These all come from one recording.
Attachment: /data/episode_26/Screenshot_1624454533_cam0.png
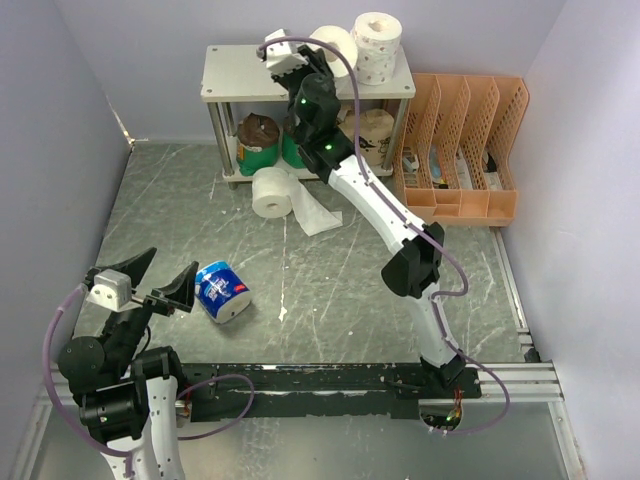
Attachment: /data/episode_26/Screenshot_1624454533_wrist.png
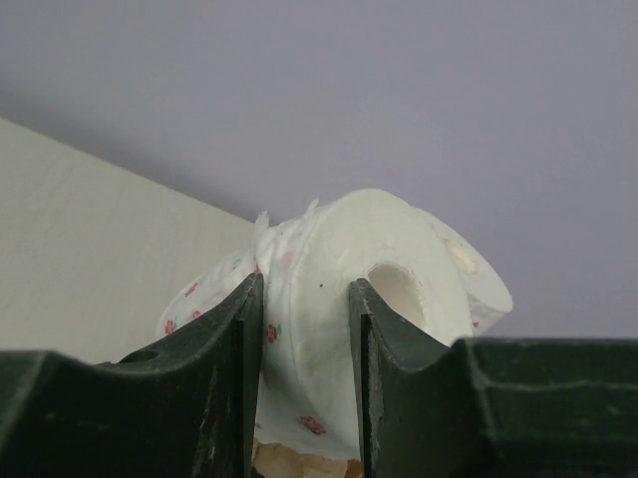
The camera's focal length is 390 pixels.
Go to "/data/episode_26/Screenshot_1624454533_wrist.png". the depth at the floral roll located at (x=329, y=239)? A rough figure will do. about 138 millimeters
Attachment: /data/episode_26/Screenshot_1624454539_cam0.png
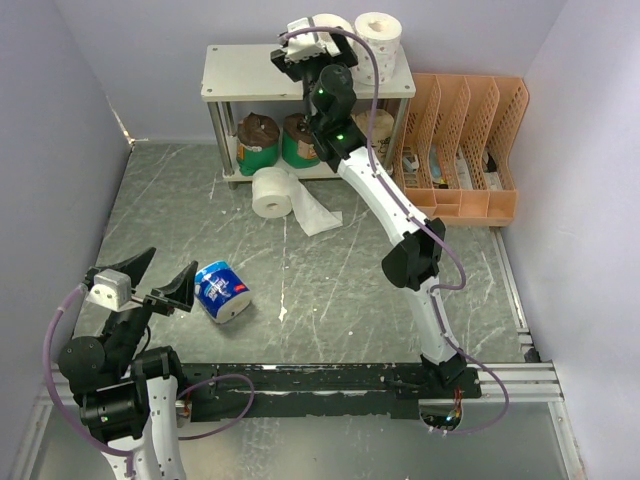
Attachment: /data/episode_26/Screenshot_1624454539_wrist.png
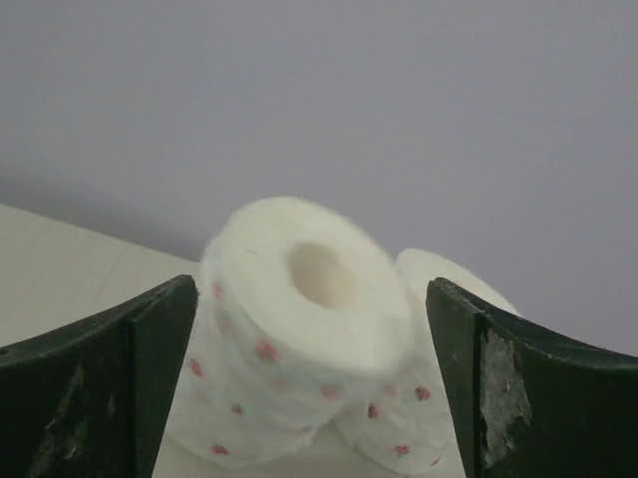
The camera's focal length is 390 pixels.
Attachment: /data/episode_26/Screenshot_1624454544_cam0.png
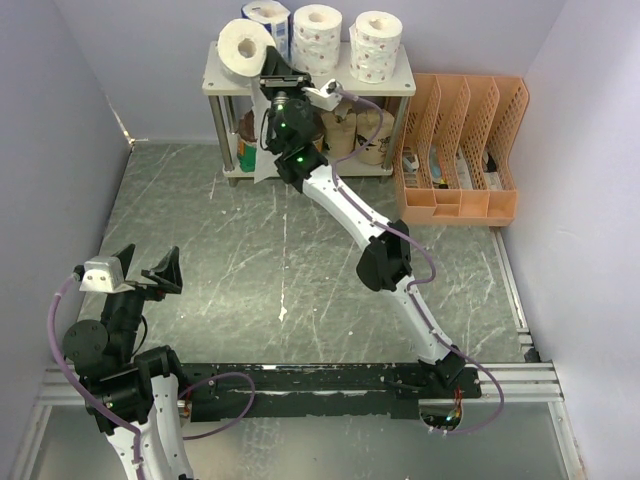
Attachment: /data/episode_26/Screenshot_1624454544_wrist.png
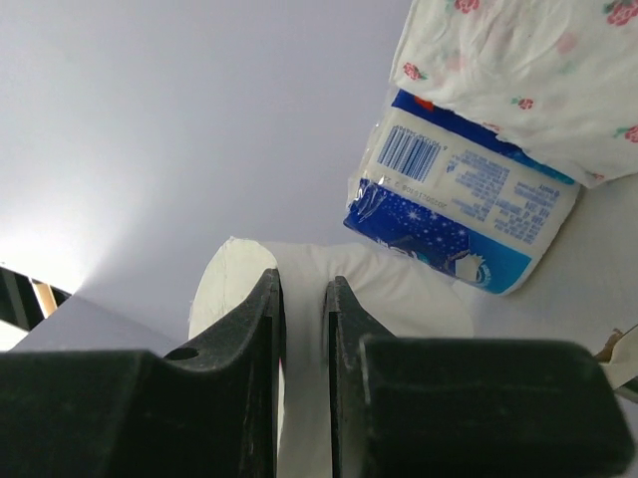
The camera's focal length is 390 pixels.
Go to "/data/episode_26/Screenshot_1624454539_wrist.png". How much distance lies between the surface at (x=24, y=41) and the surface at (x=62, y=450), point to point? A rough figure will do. about 327 millimeters
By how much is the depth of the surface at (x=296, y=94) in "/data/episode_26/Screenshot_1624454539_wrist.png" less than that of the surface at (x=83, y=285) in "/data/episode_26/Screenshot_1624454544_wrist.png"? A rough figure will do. 345 millimeters
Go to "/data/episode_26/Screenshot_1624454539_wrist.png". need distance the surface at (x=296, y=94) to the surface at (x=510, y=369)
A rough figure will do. about 281 millimeters
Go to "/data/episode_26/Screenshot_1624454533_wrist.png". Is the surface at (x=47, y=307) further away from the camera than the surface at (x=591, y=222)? no
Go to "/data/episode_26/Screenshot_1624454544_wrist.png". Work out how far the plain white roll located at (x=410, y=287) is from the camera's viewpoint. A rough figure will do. about 168 millimeters
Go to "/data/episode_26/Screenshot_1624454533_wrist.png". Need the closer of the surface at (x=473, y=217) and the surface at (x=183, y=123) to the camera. the surface at (x=183, y=123)
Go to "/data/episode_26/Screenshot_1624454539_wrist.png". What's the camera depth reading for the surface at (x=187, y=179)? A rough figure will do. about 341 millimeters
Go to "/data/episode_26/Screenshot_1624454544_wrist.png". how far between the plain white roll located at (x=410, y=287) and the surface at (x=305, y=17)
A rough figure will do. about 243 millimeters
